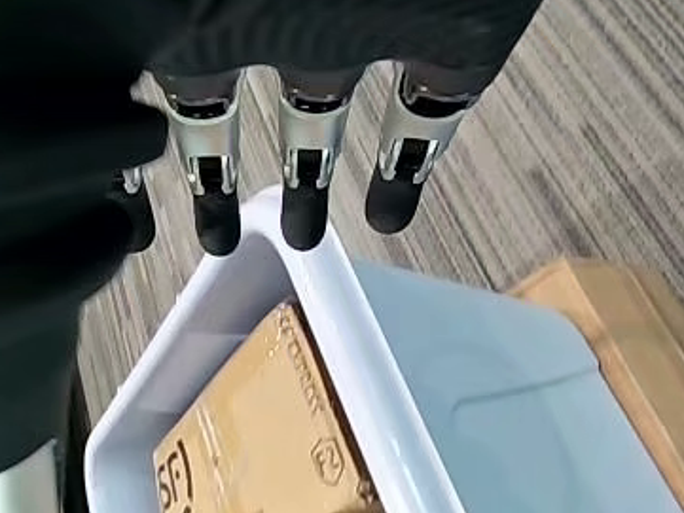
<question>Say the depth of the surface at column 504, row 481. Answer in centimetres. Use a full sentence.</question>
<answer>Relative to the camera, the surface at column 504, row 481 sits at a depth of 25.2 cm.</answer>
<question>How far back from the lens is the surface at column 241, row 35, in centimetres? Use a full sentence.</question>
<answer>Relative to the camera, the surface at column 241, row 35 sits at a depth of 7.4 cm.</answer>
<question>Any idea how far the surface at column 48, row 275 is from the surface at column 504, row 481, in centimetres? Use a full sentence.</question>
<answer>The direct distance between the surface at column 48, row 275 and the surface at column 504, row 481 works out to 23.6 cm.</answer>
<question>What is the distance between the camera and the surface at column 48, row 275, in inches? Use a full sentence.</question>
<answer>The distance from the camera to the surface at column 48, row 275 is 2.3 in.</answer>
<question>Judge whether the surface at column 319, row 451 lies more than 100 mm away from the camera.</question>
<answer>Yes</answer>
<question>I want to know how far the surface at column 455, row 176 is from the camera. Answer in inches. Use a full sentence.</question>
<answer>The range from the camera to the surface at column 455, row 176 is 25.3 in.</answer>
